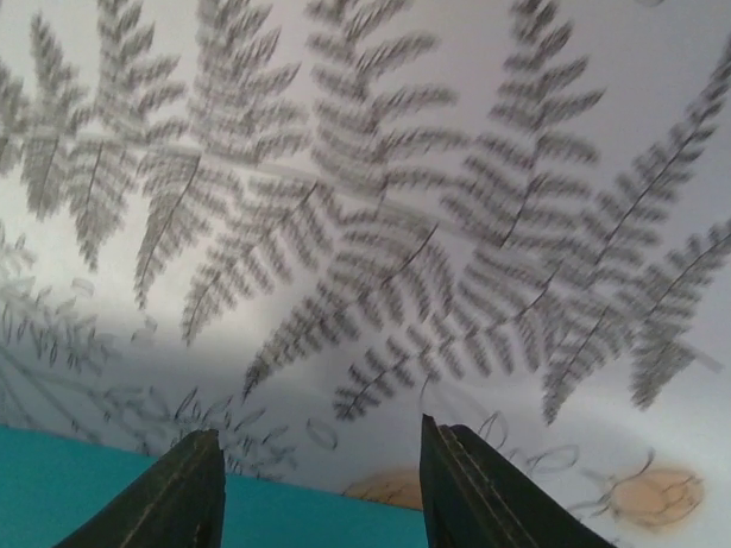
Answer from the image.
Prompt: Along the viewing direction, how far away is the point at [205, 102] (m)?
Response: 0.092 m

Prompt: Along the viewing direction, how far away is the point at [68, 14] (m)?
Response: 0.086 m

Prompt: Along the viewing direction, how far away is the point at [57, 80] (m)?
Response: 0.090 m

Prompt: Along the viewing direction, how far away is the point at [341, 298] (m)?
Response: 0.105 m

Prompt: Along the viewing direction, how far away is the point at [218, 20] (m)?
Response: 0.087 m

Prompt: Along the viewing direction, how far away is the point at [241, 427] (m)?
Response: 0.117 m

